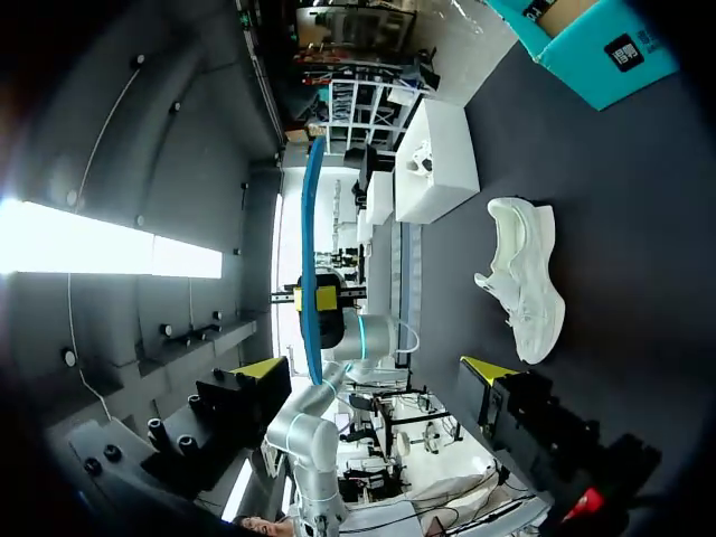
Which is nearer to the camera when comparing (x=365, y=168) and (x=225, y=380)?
(x=225, y=380)

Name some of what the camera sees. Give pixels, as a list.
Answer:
- insole (311, 257)
- teal shoebox (593, 45)

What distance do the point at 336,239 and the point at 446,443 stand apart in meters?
3.630

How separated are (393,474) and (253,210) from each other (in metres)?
6.313

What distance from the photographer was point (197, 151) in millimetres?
2400

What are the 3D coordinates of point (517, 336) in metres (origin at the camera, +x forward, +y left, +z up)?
(0.349, -0.250, -0.107)

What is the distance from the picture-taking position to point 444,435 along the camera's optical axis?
210.6 centimetres

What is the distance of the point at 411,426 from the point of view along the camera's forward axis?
10.397 ft

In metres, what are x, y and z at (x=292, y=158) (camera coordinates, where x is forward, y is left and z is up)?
(4.638, 1.873, 2.659)

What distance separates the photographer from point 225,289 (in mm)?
3919

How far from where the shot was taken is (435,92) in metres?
2.374

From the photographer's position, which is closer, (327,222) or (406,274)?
(406,274)

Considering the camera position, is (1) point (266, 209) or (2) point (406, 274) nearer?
(2) point (406, 274)

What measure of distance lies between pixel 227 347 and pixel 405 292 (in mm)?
3407

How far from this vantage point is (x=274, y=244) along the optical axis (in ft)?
15.555

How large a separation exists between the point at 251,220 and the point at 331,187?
1.935 metres

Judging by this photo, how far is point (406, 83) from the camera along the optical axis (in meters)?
2.511

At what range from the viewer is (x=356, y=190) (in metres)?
4.339
